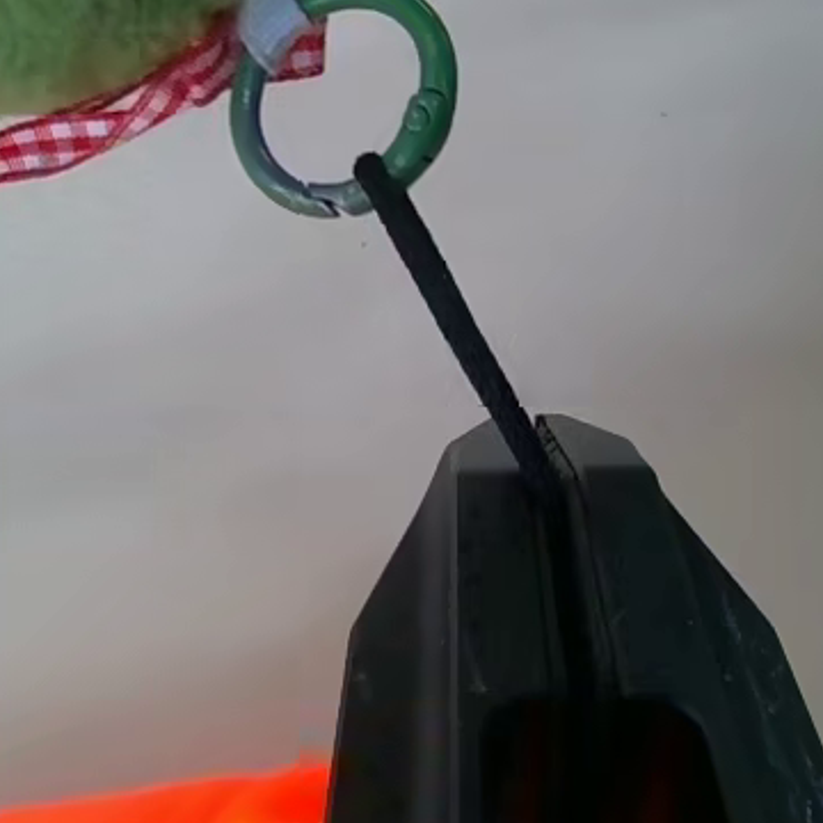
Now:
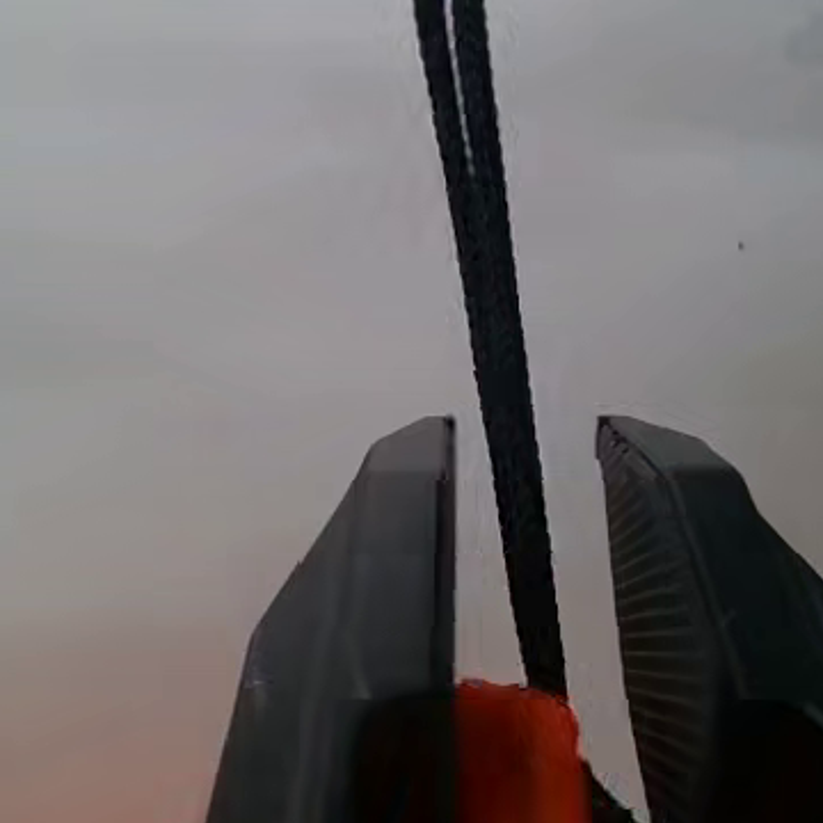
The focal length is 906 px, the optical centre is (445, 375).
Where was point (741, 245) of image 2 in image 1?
[694, 86]
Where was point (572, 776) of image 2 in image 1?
on the gripper
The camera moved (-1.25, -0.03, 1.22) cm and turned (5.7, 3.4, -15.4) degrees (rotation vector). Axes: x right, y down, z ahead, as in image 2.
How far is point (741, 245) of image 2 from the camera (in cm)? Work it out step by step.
Match in image 1: (694, 86)
Lens distortion: small
With the camera's turn undone = (694, 86) rotated by (-5.7, -3.4, 15.4) degrees = (686, 251)
Shift in x = 686 - 741 = -55 px
Pixels from centre = 686 - 445 = 241 px
Depth = (focal length * move right - pixels from centre * move ahead) / shift = (906 * (-1.25) - 241 * 1.22) / (-55) = (-1132.5 - 294.02) / (-55) = -1426.52 / (-55) = 25.9 cm
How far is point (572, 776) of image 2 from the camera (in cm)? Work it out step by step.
Match in image 1: it moves with the camera, so can't triangulate
Depth by eye: about 7.0 cm
